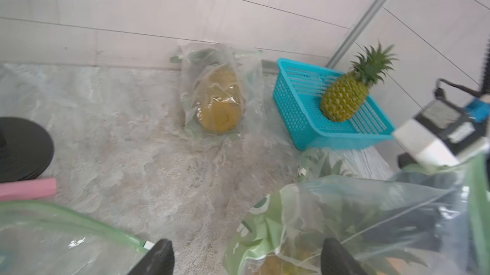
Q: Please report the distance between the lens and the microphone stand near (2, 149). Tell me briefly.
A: 317 mm, roughly.
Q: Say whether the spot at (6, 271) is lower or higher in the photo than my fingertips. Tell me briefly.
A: In the photo, the spot at (6, 271) appears lower than the fingertips.
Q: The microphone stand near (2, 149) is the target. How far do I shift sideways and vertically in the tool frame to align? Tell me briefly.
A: Go 333 mm to the left and 97 mm down.
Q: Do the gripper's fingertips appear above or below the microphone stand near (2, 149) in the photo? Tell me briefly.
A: In the photo, the gripper's fingertips are below the microphone stand near (2, 149).
